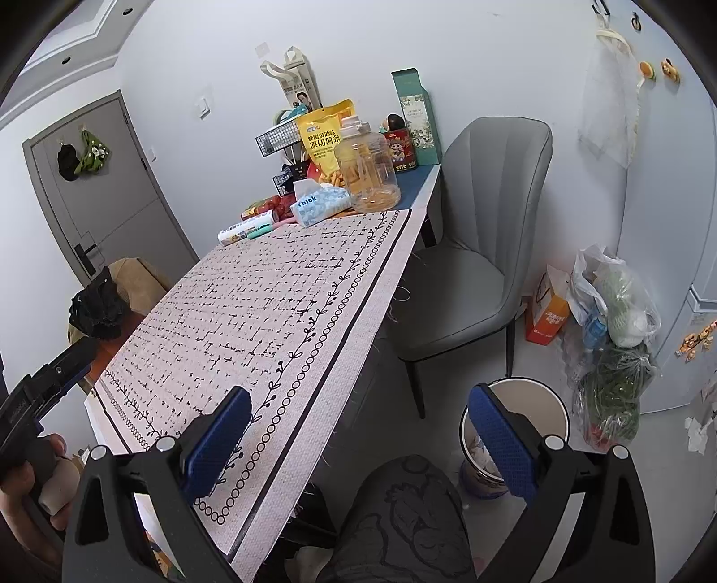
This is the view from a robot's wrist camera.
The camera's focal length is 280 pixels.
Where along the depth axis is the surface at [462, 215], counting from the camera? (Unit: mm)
845 mm.

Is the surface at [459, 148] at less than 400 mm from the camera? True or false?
False.

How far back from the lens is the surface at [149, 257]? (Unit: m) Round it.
1.53 m.

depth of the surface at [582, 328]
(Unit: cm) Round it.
72 cm.

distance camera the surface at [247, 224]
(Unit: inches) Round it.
29 in.

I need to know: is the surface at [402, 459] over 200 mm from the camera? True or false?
True.

